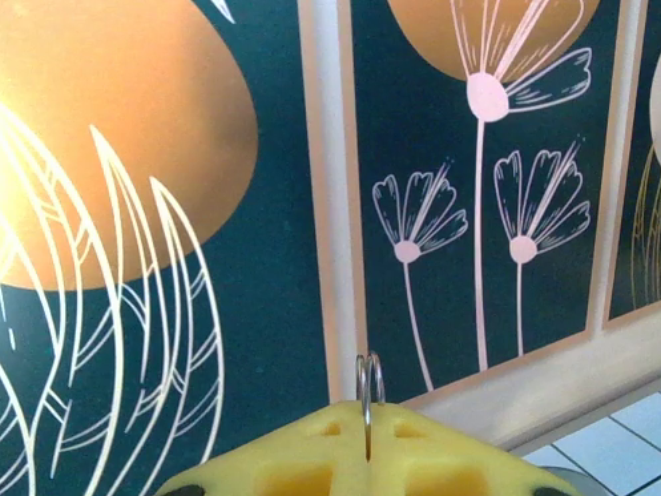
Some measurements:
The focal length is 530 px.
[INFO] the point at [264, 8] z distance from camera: 0.373 meters
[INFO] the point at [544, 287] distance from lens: 0.590 meters
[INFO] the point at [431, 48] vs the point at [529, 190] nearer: the point at [431, 48]
